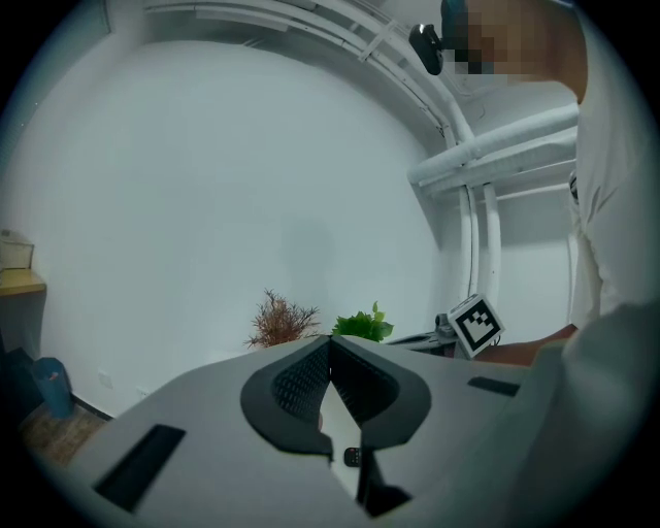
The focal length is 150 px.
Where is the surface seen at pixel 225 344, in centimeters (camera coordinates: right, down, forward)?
(-40.1, 31.8, 49.5)

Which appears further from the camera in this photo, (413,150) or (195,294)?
(413,150)

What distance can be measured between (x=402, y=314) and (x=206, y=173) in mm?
1308

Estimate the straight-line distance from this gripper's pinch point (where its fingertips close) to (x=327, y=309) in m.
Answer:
0.618

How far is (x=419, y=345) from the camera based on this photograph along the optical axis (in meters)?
0.203

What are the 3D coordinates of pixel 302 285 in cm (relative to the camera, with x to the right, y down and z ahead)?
(-11.3, 9.6, 65.3)

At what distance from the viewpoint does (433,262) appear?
1207mm

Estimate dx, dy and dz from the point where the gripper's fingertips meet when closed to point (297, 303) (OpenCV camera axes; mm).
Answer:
(-142, 121, 529)

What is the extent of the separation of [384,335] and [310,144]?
0.950 m

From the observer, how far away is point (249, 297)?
55.2 centimetres

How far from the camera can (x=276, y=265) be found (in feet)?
1.989

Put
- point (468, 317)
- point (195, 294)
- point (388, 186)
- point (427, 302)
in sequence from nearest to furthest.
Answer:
1. point (468, 317)
2. point (195, 294)
3. point (388, 186)
4. point (427, 302)

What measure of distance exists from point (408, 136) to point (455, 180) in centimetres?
66.5

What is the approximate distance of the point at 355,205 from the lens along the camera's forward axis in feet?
2.633

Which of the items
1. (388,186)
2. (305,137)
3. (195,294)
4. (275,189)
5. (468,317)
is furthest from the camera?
(388,186)

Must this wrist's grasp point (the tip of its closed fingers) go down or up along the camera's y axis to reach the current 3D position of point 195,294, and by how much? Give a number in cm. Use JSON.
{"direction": "down", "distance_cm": 6.3}

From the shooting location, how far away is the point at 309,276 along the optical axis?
0.670 meters

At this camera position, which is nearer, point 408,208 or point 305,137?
point 305,137

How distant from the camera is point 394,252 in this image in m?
0.939

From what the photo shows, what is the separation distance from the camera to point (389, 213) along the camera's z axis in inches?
36.74

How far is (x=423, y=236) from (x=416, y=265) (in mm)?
265

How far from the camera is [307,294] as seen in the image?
0.663 m

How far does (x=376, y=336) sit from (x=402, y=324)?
55.8cm

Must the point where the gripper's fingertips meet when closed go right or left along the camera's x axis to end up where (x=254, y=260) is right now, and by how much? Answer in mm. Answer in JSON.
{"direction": "left", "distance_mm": 297}

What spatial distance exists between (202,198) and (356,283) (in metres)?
0.780

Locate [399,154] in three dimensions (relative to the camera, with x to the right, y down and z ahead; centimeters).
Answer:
(56.7, -87.8, 104.9)
